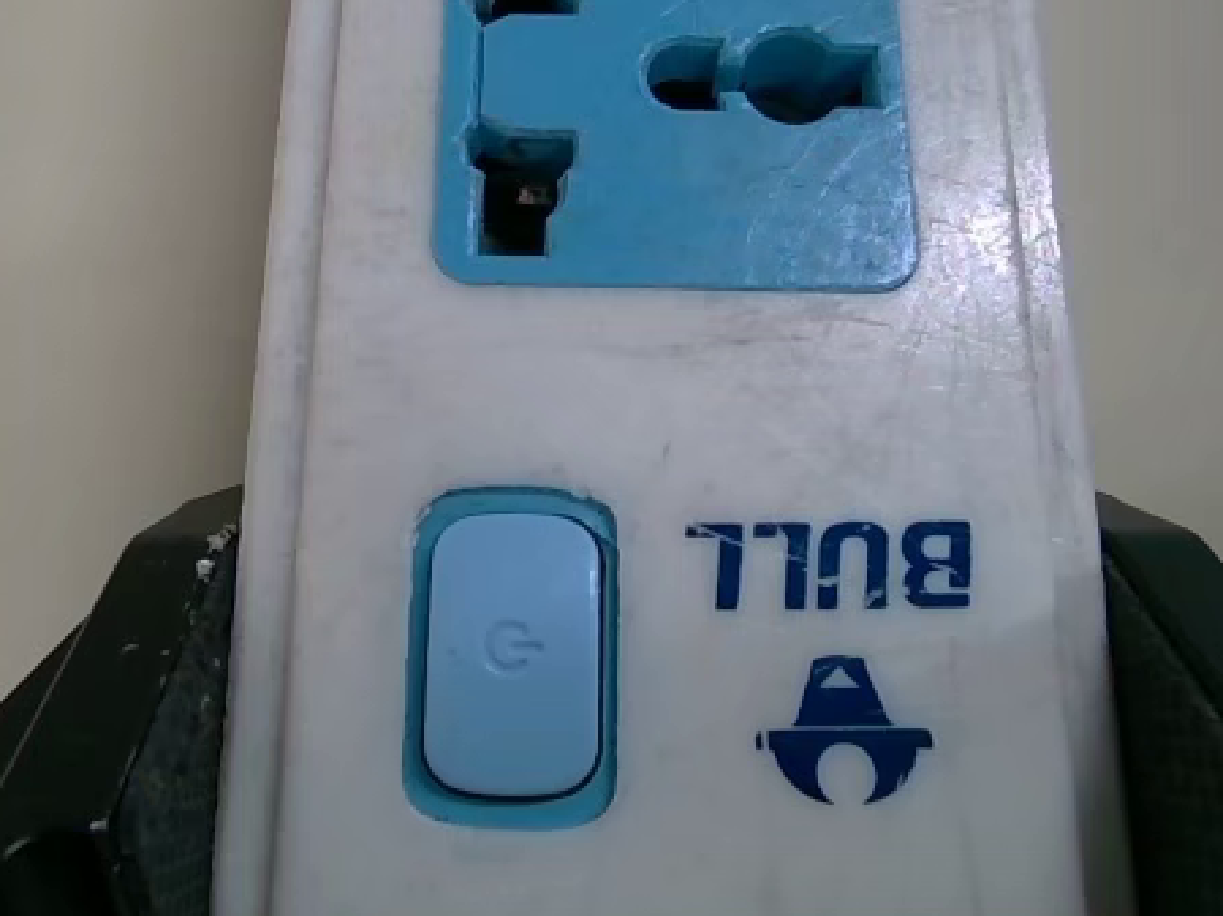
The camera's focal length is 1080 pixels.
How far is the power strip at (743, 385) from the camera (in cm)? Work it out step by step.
Actual size ~ 5.9 cm
Opposite edges: (254, 385), (1080, 385)
Size in the image = 1080 - 254 = 826 px
Depth = focal length * actual size / size in the image = 1080 * 5.9 / 826 = 7.7 cm
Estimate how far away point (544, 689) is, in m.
0.070
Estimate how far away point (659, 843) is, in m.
0.069
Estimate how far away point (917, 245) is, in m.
0.078
